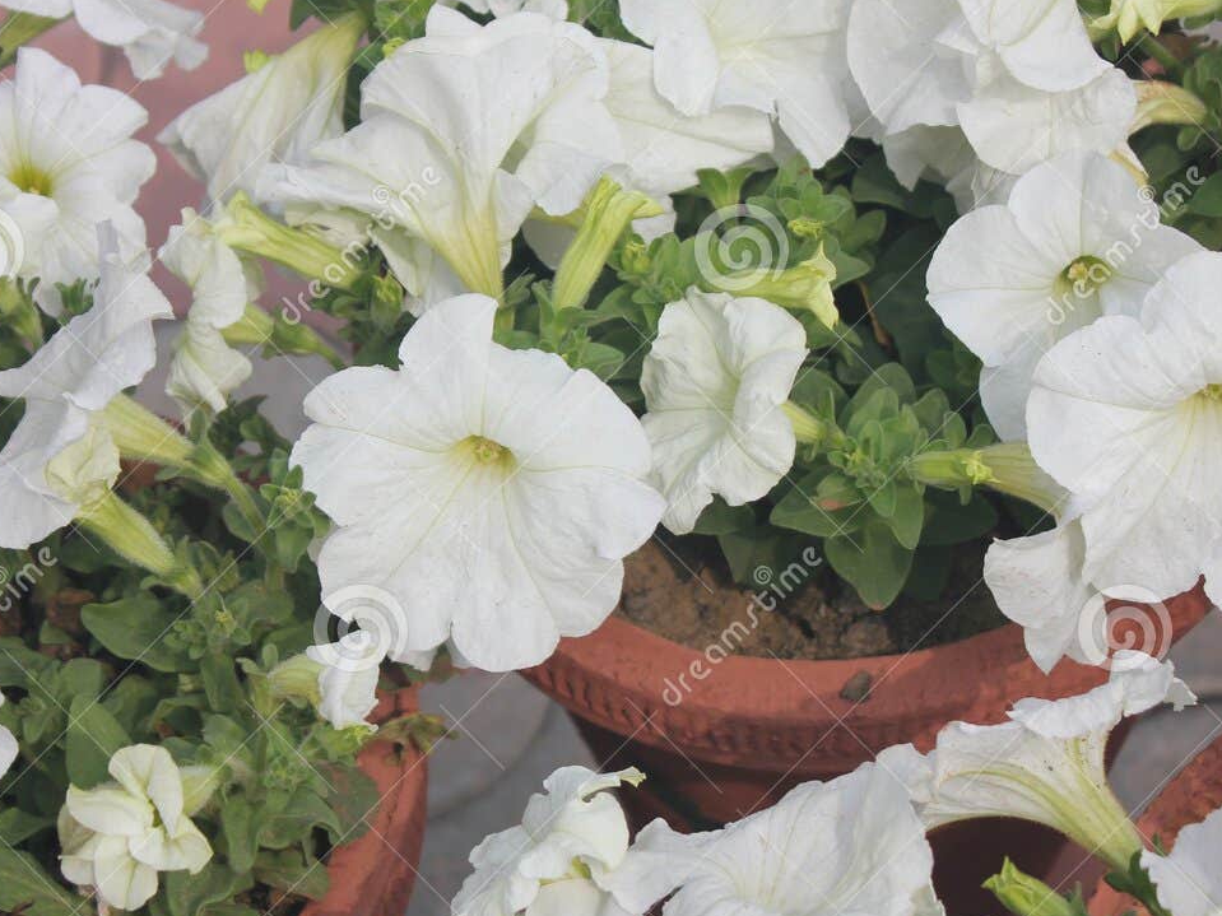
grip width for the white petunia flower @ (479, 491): 0.078 m
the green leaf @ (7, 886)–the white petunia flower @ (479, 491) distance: 0.142 m
